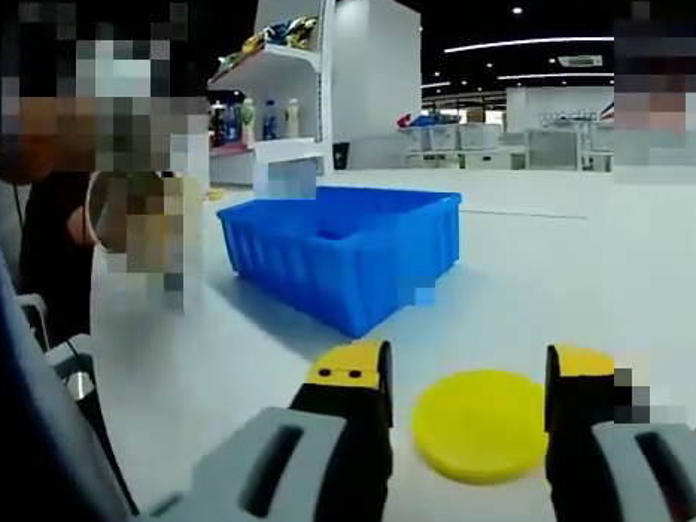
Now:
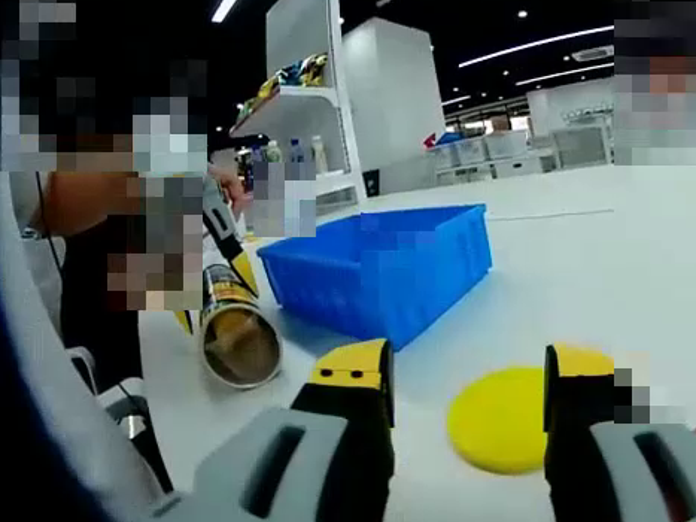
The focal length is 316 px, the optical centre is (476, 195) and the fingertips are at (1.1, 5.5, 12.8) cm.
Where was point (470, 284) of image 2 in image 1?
[437, 275]
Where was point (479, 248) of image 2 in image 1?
[450, 238]
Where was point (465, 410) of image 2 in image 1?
[432, 410]
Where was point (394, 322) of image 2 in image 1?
[358, 307]
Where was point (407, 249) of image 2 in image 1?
[381, 232]
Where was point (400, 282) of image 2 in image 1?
[372, 262]
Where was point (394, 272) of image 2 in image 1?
[366, 254]
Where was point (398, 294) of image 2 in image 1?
[368, 276]
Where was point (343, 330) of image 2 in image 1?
[299, 306]
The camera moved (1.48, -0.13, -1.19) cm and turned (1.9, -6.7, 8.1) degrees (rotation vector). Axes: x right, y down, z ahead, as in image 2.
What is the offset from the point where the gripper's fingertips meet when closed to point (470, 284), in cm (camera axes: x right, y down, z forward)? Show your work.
In image 1: (437, 275)
Lens distortion: small
Without the rotation = (437, 275) rotated by (-1.9, 6.7, -8.1) degrees = (486, 288)
Shift in x = 486 − 470 = 16 px
Pixels from centre = 486 − 476 = 10 px
Depth = (focal length × move right − pixels from centre × move ahead) ÷ shift = (316 × 1.48 − 10 × (-1.19)) ÷ 16 = (467.68 − (-11.9)) ÷ 16 = 479.58 ÷ 16 = 30.0 cm
Right of the camera ≈ -0.6 cm
Down from the camera ≈ 8.7 cm
Offset = (right, down, depth) − fingertips = (-0.6, 8.7, 30.0) − (1.1, 5.5, 12.8) = (-1.7, 3.2, 17.2) cm
Between the fingers? no
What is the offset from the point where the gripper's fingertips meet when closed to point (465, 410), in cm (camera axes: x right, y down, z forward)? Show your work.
In image 1: (432, 410)
Lens distortion: significant, but it mostly cancels in the depth
Without the rotation = (432, 410) rotated by (-1.9, 6.7, -8.1) degrees = (500, 426)
Shift in x = 500 − 465 = 35 px
Pixels from centre = 500 − 476 = 24 px
Depth = (focal length × move right − pixels from centre × move ahead) ÷ shift = (316 × 1.48 − 24 × (-1.19)) ÷ 35 = (467.68 − (-28.56)) ÷ 35 = 496.24 ÷ 35 = 14.2 cm
Right of the camera ≈ -0.6 cm
Down from the camera ≈ 11.7 cm
Offset = (right, down, depth) − fingertips = (-0.6, 11.7, 14.2) − (1.1, 5.5, 12.8) = (-1.7, 6.2, 1.4) cm
Between the fingers? no
